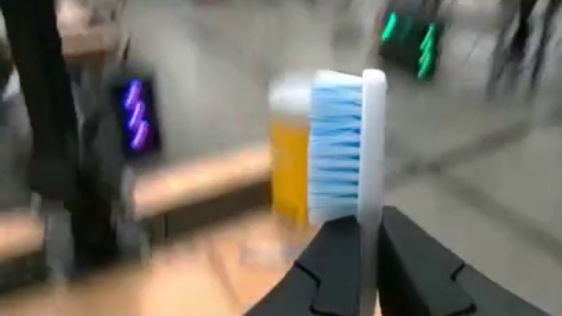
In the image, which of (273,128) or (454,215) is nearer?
(273,128)

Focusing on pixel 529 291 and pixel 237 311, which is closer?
pixel 237 311

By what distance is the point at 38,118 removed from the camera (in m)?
0.556

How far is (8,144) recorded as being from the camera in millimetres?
2641

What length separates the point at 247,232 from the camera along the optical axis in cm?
68.7

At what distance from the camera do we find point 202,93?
3.509m

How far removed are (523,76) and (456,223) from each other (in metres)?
2.071

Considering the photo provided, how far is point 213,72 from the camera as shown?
153.38 inches

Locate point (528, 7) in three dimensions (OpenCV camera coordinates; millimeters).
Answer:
(1839, -1119, 3142)

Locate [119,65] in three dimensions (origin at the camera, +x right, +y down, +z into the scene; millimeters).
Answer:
(-850, -492, 2483)

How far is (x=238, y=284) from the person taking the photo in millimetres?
595

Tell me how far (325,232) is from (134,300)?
0.556 metres

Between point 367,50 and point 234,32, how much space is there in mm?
1532

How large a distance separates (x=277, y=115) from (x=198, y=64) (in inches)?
143.97

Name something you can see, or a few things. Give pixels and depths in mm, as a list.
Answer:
- toothbrush (346, 147): 95 mm

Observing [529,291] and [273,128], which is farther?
[529,291]

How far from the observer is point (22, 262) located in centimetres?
63.3

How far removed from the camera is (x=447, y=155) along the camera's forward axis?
8.195ft
